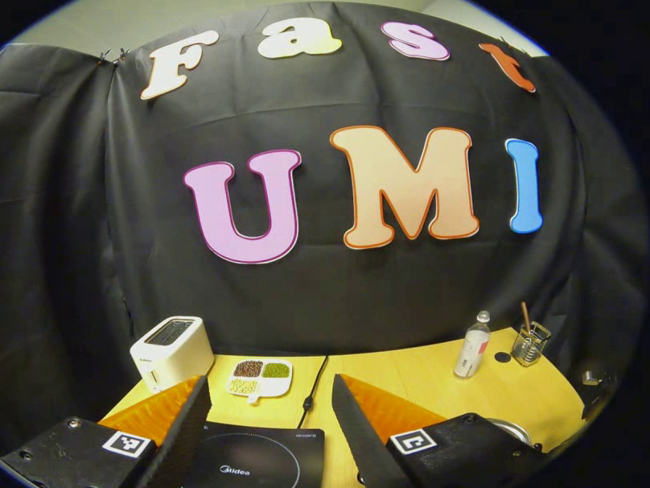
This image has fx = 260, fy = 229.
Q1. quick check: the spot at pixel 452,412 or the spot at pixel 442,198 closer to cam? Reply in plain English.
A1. Between the spot at pixel 442,198 and the spot at pixel 452,412, the nearer to the camera turns out to be the spot at pixel 452,412.

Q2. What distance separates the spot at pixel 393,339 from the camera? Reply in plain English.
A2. The spot at pixel 393,339 sits 61.5 cm from the camera.

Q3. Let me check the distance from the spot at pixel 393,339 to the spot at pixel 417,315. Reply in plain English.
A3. The actual distance between the spot at pixel 393,339 and the spot at pixel 417,315 is close to 9.5 cm.

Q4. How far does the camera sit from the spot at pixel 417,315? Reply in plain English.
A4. The camera is separated from the spot at pixel 417,315 by 60.3 cm.

